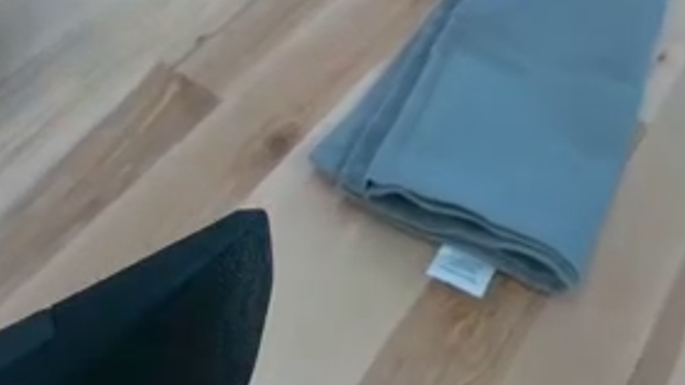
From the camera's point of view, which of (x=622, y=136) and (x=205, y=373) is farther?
(x=622, y=136)

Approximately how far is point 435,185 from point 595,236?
0.076 metres

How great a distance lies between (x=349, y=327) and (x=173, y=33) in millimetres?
181

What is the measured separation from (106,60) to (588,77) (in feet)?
0.780

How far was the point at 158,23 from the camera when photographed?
41.6 cm

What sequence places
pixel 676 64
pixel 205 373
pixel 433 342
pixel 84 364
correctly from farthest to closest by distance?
pixel 676 64, pixel 433 342, pixel 205 373, pixel 84 364

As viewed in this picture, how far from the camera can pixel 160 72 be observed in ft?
1.311

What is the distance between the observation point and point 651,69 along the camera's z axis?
0.409m

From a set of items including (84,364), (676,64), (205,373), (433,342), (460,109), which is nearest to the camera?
(84,364)

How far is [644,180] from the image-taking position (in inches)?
14.63

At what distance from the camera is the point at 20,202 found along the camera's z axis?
360 millimetres

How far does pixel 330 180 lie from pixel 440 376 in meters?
0.101

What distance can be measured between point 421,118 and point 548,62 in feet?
0.268

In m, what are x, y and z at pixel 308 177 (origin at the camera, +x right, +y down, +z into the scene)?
(-0.014, -0.007, 0.369)

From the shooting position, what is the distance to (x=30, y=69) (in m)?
0.398

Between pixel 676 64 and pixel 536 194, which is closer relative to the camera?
pixel 536 194

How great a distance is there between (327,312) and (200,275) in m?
0.250

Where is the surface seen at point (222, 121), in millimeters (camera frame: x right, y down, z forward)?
(-55, -34, 385)

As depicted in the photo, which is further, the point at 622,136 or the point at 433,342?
the point at 622,136

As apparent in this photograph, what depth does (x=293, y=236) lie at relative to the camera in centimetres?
35.3

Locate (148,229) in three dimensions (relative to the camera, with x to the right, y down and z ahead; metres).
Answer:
(-0.080, 0.014, 0.355)

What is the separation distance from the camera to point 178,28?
1.360 ft

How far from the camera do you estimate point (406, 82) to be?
38.6 cm
